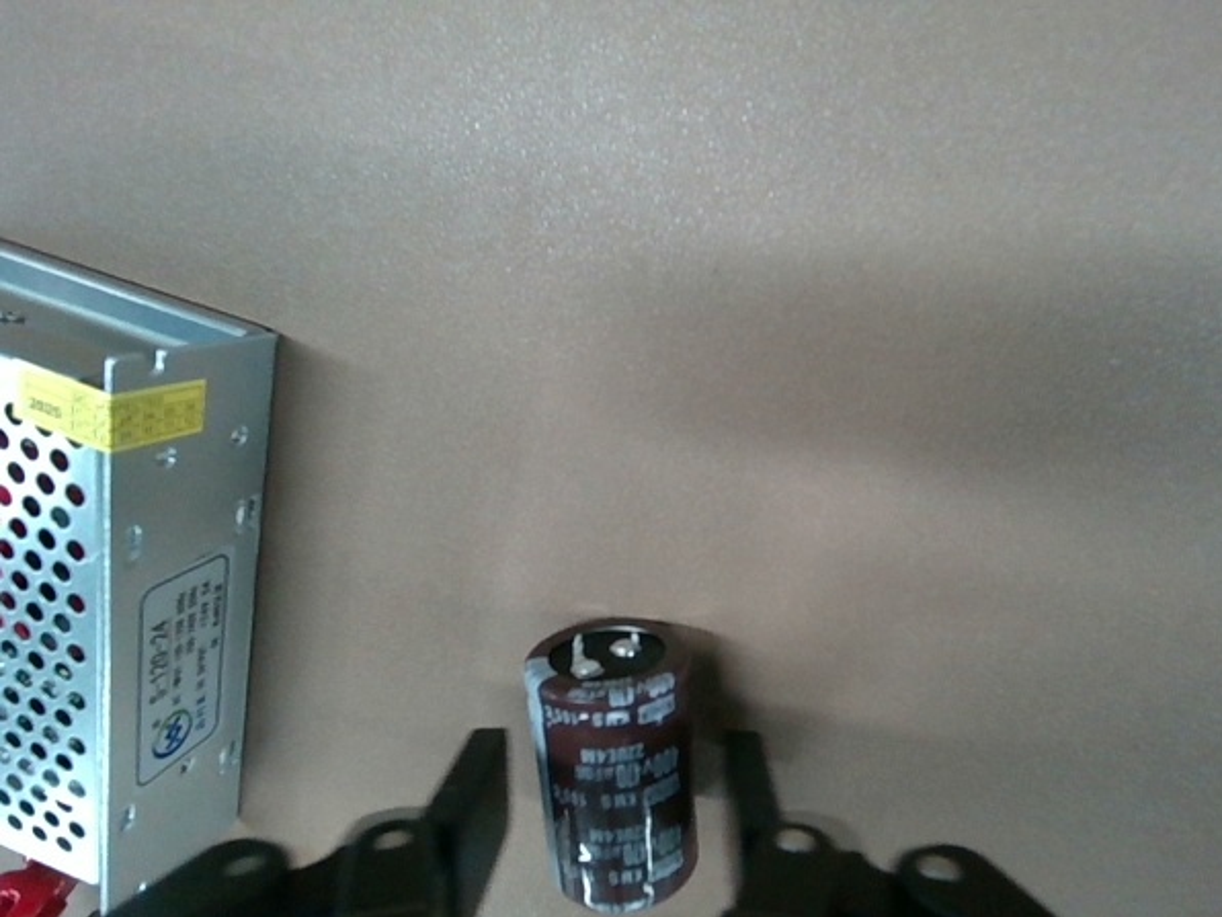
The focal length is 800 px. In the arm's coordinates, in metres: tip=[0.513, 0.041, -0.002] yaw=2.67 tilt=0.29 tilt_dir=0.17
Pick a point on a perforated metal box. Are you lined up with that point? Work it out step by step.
Perforated metal box: at (134, 390)
Where the gripper would land: (612, 801)
Offset right in the image ≈ -0.070 m
Offset up in the image ≈ 0.088 m
Image right, in the arm's axes = (cos(yaw), sin(yaw)) = (cos(2.67), sin(2.67)) = (-0.891, 0.454)
Image up, in the arm's axes = (-sin(yaw), cos(yaw)) = (-0.454, -0.891)
Move = offset right * image right + offset up * image up = -0.070 * (-0.891, 0.454) + 0.088 * (-0.454, -0.891) = (0.022, -0.110) m
Goal = tip + move = (0.513, 0.041) + (0.022, -0.110) = (0.535, -0.069) m
Distance to move = sqrt(0.022^2 + (-0.110)^2) = 0.112 m
Lined up (within 0.02 m)? 0.112 >= 0.02, so no
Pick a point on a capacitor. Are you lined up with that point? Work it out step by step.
Capacitor: at (607, 678)
Where the gripper would land: (612, 801)
Offset right in the image ≈ 0.006 m
Offset up in the image ≈ 0.038 m
Image right, in the arm's axes = (cos(yaw), sin(yaw)) = (cos(2.67), sin(2.67)) = (-0.891, 0.454)
Image up, in the arm's axes = (-sin(yaw), cos(yaw)) = (-0.454, -0.891)
Move = offset right * image right + offset up * image up = 0.006 * (-0.891, 0.454) + 0.038 * (-0.454, -0.891) = (-0.023, -0.031) m
Goal = tip + move = (0.513, 0.041) + (-0.023, -0.031) = (0.490, 0.010) m
Distance to move = sqrt((-0.023)^2 + (-0.031)^2) = 0.039 m
Lined up (within 0.02 m)? 0.039 >= 0.02, so no
